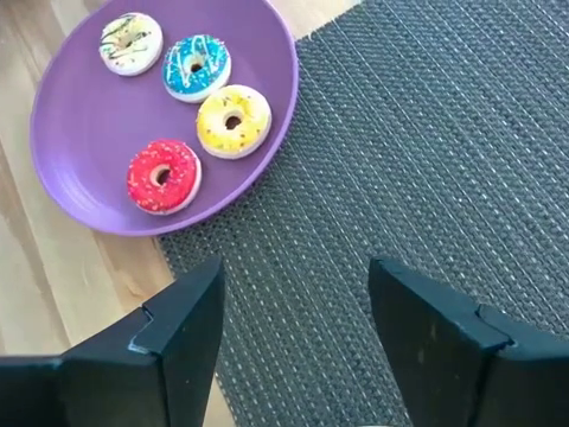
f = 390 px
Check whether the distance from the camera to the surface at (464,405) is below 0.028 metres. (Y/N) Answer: N
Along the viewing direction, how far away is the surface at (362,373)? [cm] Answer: 21 centimetres
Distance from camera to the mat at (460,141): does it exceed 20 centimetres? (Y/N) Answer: Y
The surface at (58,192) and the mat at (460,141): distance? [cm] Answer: 26 centimetres
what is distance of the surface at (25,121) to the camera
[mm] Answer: 302 millimetres
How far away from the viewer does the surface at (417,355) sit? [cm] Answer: 8 centimetres
